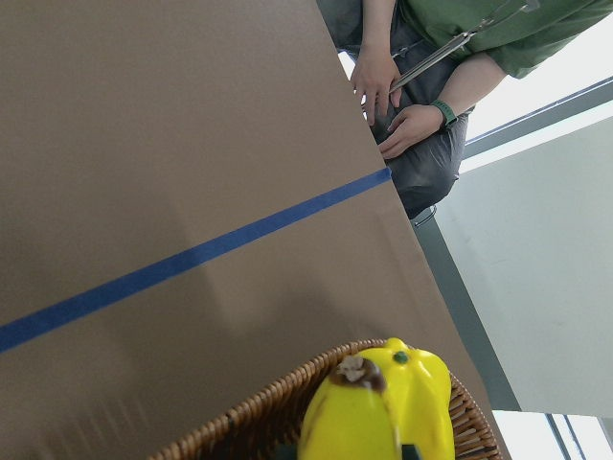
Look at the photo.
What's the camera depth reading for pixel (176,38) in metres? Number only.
0.267
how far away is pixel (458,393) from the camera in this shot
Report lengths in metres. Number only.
0.284
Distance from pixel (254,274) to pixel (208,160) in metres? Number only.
0.073
